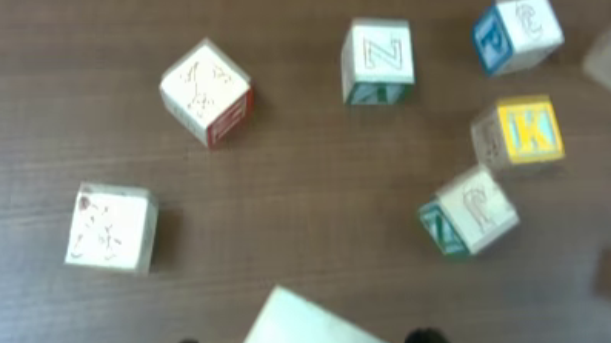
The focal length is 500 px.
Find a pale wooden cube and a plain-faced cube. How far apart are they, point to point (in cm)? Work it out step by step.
Pale wooden cube: at (116, 209), depth ≈ 20.8 cm
Plain-faced cube: at (376, 53), depth ≈ 24.2 cm
Difference across the image ≈ 13.6 cm
Depth difference = 24.2 − 20.8 = 3.4 cm
Distance = √(difference across the image² + depth difference²) = √(13.6² + 3.4²) = 14.0 cm
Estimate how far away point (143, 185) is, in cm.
24.3
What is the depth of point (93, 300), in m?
0.23
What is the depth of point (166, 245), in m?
0.24
